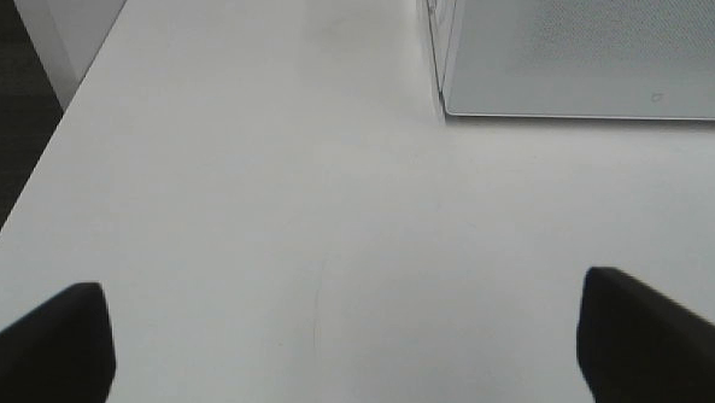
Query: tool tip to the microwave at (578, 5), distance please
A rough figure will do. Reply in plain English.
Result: The distance from the fingertips to the microwave at (578, 5) is 40 cm.
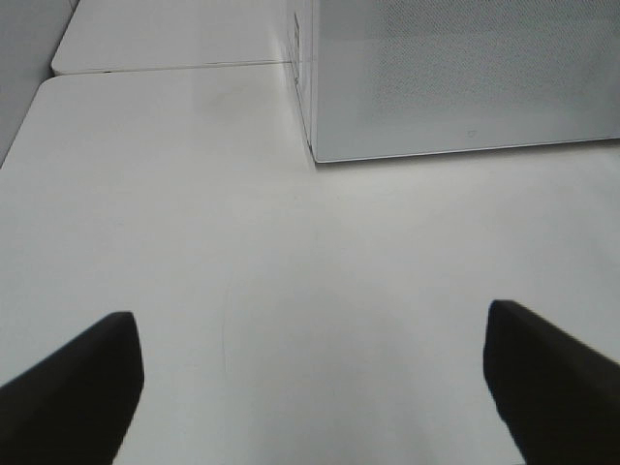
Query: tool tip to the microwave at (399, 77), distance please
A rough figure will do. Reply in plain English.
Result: The distance from the fingertips to the microwave at (399, 77) is 39 cm.
